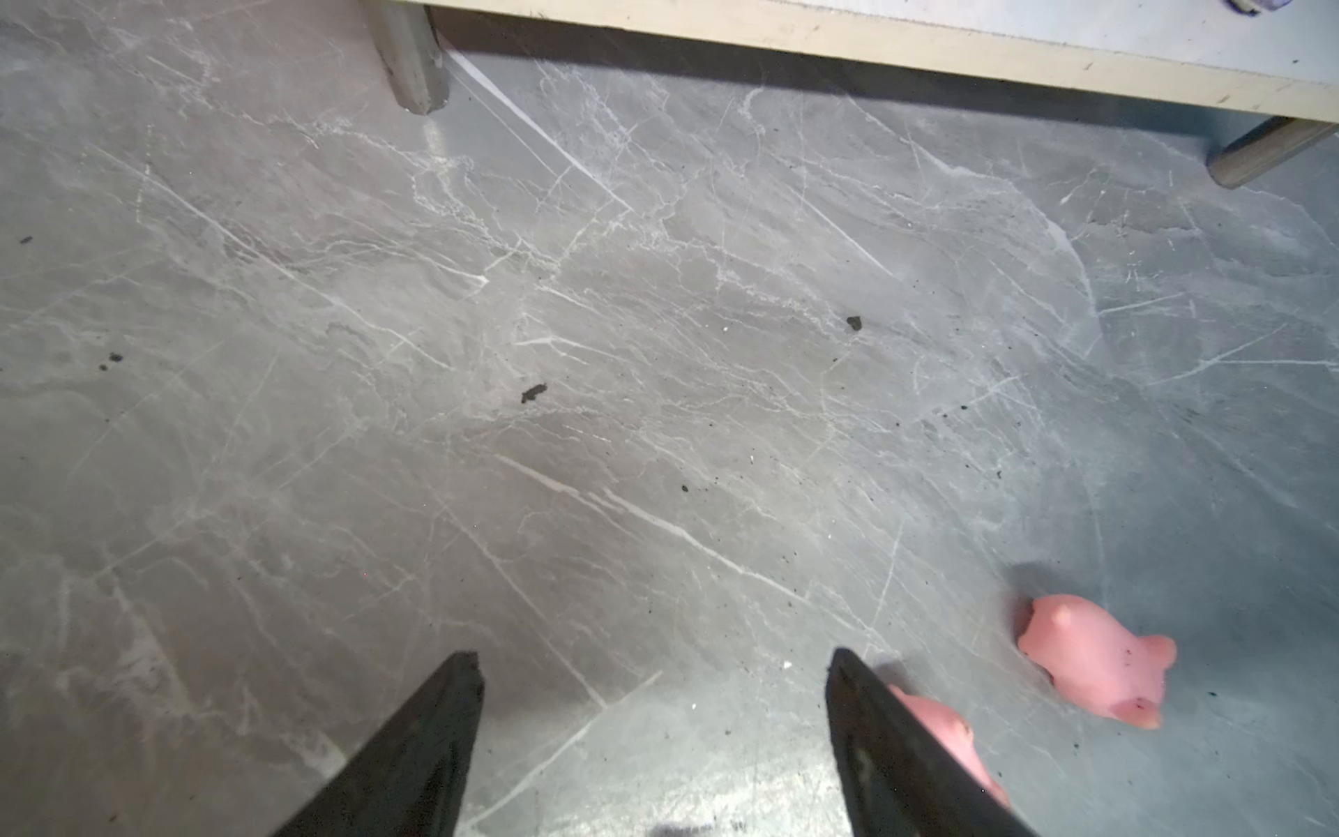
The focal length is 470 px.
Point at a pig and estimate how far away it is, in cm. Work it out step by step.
Location: (1109, 667)
Endpoints: (1077, 704), (1116, 621)
Span in the image = √((1116 − 1077)² + (704 − 621)²) = 92 px
Real span ≈ 3.2 cm
Distance from the camera = focal length × real span / span in the image = 470 × 3.2 / 92 = 16.3 cm
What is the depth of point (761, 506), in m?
0.181
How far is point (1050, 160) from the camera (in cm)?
26.2
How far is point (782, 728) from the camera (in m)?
0.162
